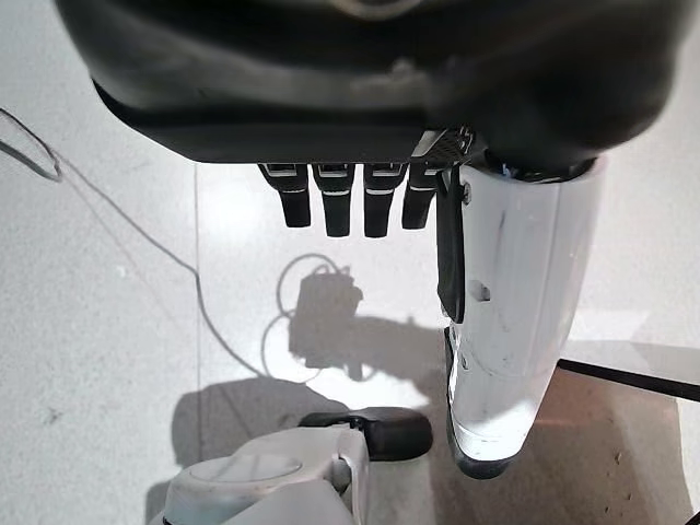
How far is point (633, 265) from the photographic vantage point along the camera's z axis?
0.58m

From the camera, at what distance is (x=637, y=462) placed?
0.51m

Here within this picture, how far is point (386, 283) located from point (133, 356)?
37.5cm

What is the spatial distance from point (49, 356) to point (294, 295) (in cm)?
33.9

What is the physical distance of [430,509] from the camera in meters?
0.47

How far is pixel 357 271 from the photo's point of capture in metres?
0.56

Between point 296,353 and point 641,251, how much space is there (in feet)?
1.93

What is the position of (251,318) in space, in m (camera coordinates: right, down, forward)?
(-0.159, 0.090, 0.521)

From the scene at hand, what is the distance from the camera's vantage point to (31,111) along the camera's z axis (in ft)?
1.86

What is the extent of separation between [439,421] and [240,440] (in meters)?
0.28

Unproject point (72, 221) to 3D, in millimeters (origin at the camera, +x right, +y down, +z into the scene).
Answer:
(-431, -55, 530)

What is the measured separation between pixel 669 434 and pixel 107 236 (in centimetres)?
90.1

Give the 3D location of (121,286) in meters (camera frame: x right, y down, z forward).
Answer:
(-0.345, 0.041, 0.514)

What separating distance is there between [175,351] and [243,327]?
0.316 feet

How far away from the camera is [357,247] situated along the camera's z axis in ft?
1.86

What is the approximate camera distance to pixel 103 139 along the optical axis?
1.866ft

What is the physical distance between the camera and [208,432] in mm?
474

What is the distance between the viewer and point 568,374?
1.744 feet
